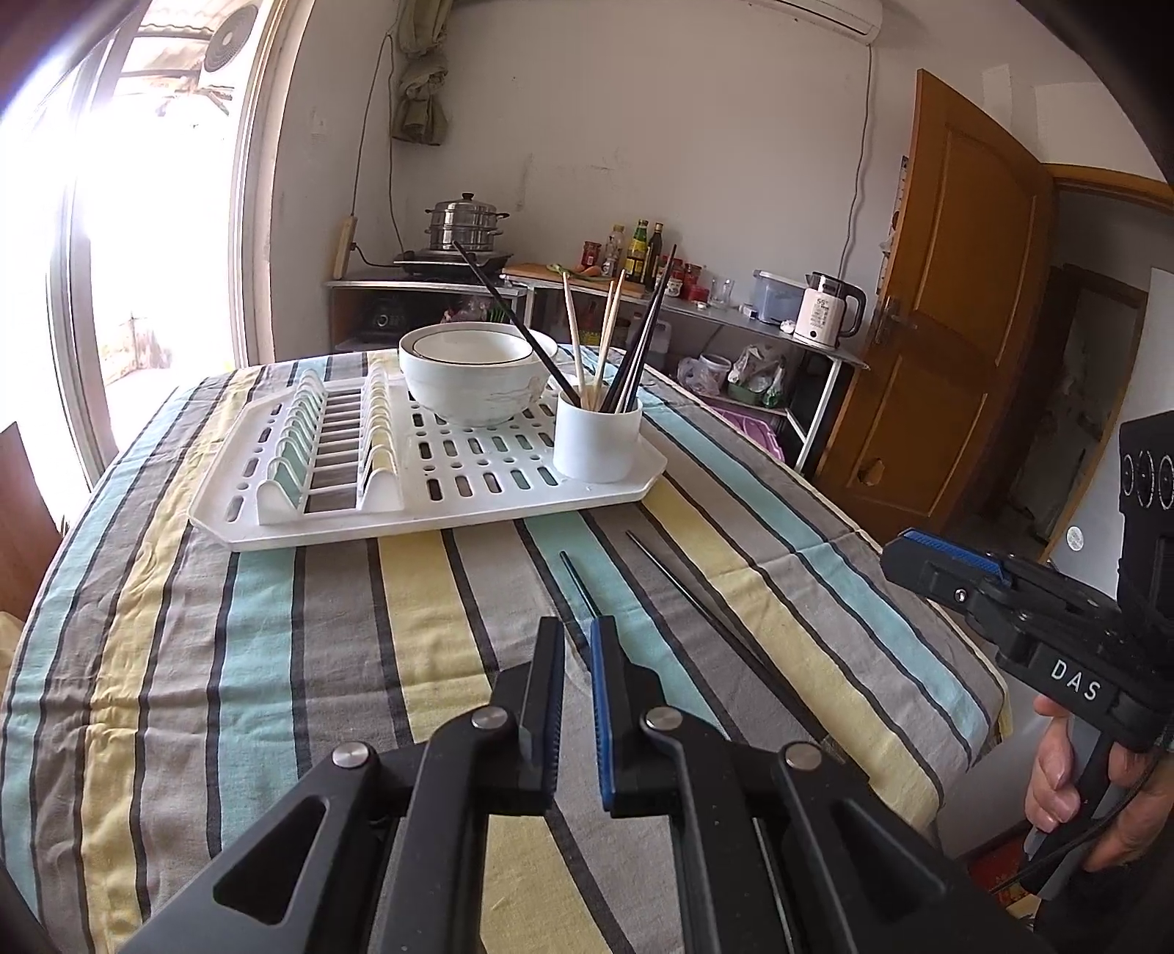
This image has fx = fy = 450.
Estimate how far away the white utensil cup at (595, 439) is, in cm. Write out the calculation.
Actual span ≈ 6.7 cm
Opposite edges: (554, 436), (638, 443)
Span in the image = √((638 − 554)² + (443 − 436)²) = 84 px
Distance = focal length × actual span / span in the image = 450 × 6.7 / 84 = 35.9 cm
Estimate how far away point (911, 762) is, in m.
0.189
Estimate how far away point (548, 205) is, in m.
1.464
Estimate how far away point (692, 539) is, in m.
0.341
